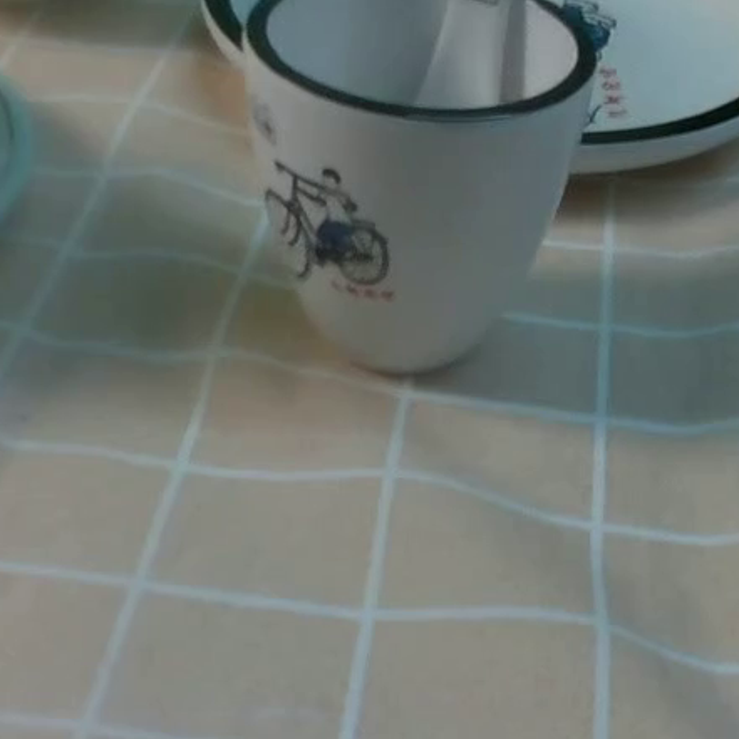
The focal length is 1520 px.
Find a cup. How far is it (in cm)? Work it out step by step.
Location: (409, 188)
Edges: (262, 175), (570, 162)
Span in the image = sqrt((570 - 262)^2 + (175 - 162)^2) = 308 px
Physical span: about 6.8 cm
Depth = focal length * physical span / span in the image = 1520 * 6.8 / 308 = 33.6 cm
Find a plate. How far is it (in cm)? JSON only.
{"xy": [692, 29], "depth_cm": 51.2}
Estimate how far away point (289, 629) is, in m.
0.305
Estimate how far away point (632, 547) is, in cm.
33.3
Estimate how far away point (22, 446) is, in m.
0.339
